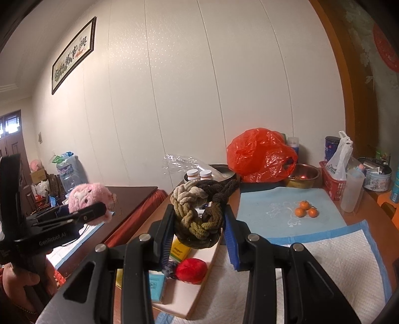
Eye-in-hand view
What's the camera-distance offset of the surface at (165, 106) beyond the surface at (251, 202)?
Answer:
0.303 meters
What's the camera-distance offset of the surface at (88, 114) beyond the surface at (88, 186)?
Answer:
0.900 meters
What's the camera-distance offset of the surface at (81, 117) beyond the red plastic bag at (262, 157)?
Answer:
0.529 meters
What's the camera-distance offset of the surface at (115, 235) beyond the surface at (219, 221)?
Answer:
0.508 meters
Q: distance between the surface at (251, 202) and the surface at (219, 221)?
Answer:
0.508 meters
